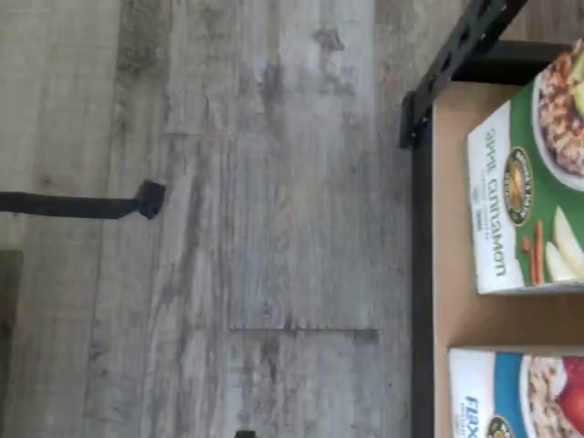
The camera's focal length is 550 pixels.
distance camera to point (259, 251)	19.5 inches
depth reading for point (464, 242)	16.7 inches
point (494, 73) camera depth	17.0 inches
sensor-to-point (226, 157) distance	20.2 inches
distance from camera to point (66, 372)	18.4 inches
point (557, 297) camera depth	16.5 inches
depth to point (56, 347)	18.6 inches
